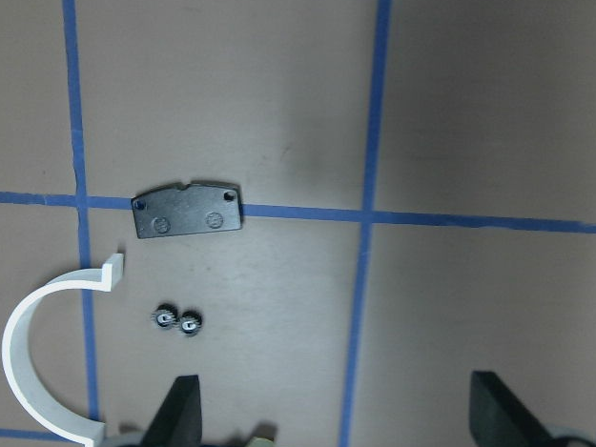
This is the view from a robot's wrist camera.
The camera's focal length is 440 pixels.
Q1. please estimate depth for the surface at <519, 295>
In m, please. Just the number.
A1. 0.383

Q2. What's the spatial distance between the surface at <42, 186> and the surface at <522, 200>? In m, please. Just the number.
A2. 0.403

Q3. distance from the surface at <377, 139> to the surface at <345, 82>? In m, please. Just the number.
A3. 0.051

Q4. Guess how far the surface at <345, 82> is from the lens. In m, please. Just the number.
A4. 0.347

Q5. What is the true 3D distance from the surface at <98, 318> to the surface at <47, 316>? In m, please. Just the number.
A5. 0.048

Q6. the depth at the surface at <42, 186>? In m, please. Just the number.
A6. 0.377

Q7. Depth reading at the surface at <522, 200>? In m, please. Just the number.
A7. 0.364

Q8. What's the camera's distance to the surface at <377, 139>? In m, please. Just the number.
A8. 0.357

